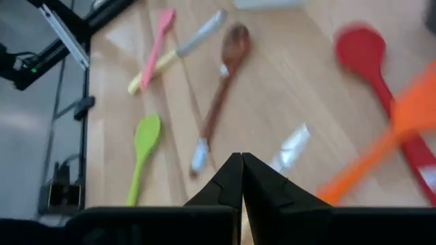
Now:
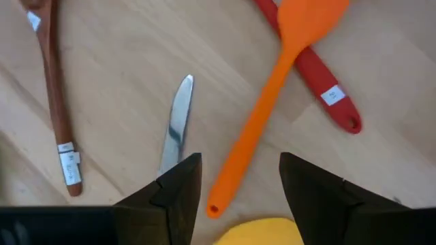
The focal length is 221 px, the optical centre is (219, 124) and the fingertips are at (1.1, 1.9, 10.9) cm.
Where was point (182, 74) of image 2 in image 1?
[300, 121]
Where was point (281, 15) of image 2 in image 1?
[397, 108]
